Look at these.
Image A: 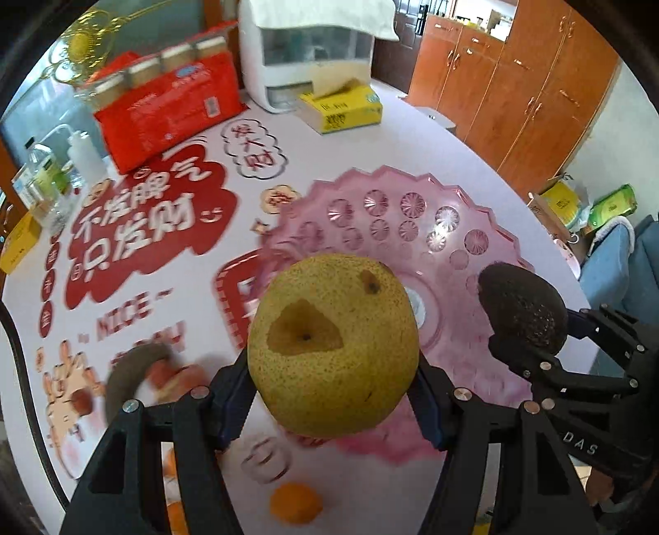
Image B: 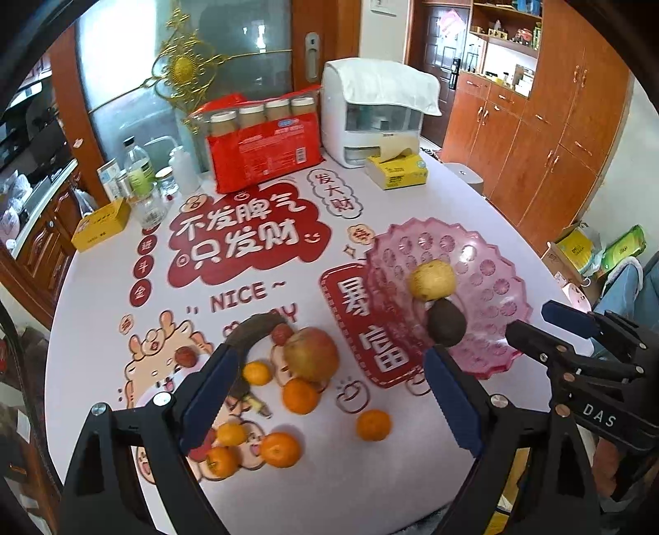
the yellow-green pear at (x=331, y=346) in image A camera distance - 0.07 m
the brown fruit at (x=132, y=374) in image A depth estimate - 0.18 m
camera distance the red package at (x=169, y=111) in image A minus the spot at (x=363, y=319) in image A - 0.23 m
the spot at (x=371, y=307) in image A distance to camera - 0.08 m
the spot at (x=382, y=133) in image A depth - 0.41 m
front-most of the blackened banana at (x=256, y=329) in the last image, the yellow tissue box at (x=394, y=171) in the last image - the blackened banana
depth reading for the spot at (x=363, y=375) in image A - 0.07 m
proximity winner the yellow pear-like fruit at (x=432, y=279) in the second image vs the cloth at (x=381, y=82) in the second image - the yellow pear-like fruit
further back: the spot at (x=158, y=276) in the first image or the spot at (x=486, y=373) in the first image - the spot at (x=158, y=276) in the first image
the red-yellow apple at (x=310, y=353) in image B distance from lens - 0.27 m
